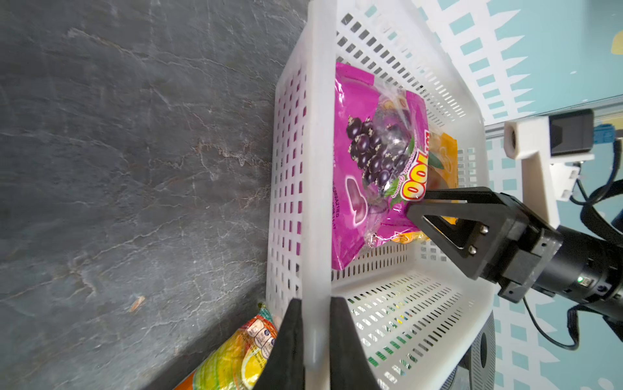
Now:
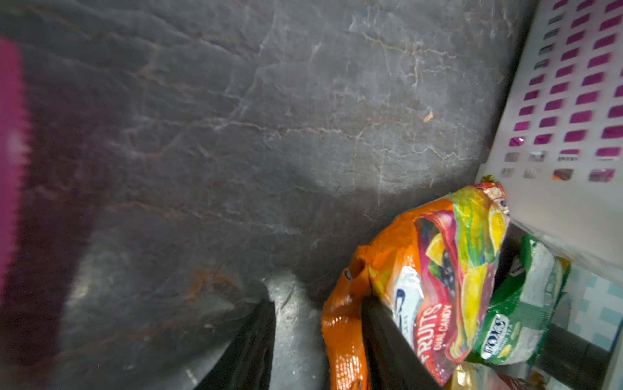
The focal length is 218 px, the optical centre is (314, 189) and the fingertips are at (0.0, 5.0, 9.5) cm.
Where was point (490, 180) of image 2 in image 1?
[259, 311]
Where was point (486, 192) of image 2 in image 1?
[249, 330]
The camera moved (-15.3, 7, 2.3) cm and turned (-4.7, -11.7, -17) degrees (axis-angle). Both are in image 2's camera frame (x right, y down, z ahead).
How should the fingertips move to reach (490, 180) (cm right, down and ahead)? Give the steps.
In image 1: (259, 311)
Lens distortion: small
With the camera's turn undone = (259, 311) rotated by (4.7, 11.7, 17) degrees = (277, 271)
Disparity in x = 277 - 490 = -213 px
Pixels from centre = 277 - 314 = -37 px
Depth = (focal length * move right - pixels from centre * move ahead) / disparity = (218 * (-15.3) - (-37) * 2.3) / (-213) = (-3335.4 - (-85.1)) / (-213) = -3250.3 / (-213) = 15.3 cm
Right of the camera = (x - centre x) * depth / focal length = (490 - 314) * 15.3 / 218 = 12.4 cm
Down from the camera = (y - centre y) * depth / focal length = (180 - 189) * 15.3 / 218 = -0.6 cm
Offset = (right, down, depth) - fingertips = (12.4, -0.6, 15.3) - (0.0, 5.0, 9.5) = (12.4, -5.6, 5.8) cm
Between the fingers? no
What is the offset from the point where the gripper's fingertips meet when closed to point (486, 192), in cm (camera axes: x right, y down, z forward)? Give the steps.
In image 1: (249, 330)
Lens distortion: small
With the camera's turn undone = (249, 330) rotated by (4.7, 11.7, 17) degrees = (265, 283)
Disparity in x = 265 - 486 = -221 px
Pixels from centre = 265 - 314 = -49 px
Depth = (focal length * move right - pixels from centre * move ahead) / disparity = (218 * (-15.3) - (-49) * 2.3) / (-221) = (-3335.4 - (-112.7)) / (-221) = -3222.7 / (-221) = 14.6 cm
Right of the camera = (x - centre x) * depth / focal length = (486 - 314) * 14.6 / 218 = 11.5 cm
Down from the camera = (y - centre y) * depth / focal length = (192 - 189) * 14.6 / 218 = 0.2 cm
Offset = (right, down, depth) - fingertips = (11.5, 0.2, 14.6) - (0.0, 5.0, 9.5) = (11.5, -4.8, 5.1) cm
Between the fingers? no
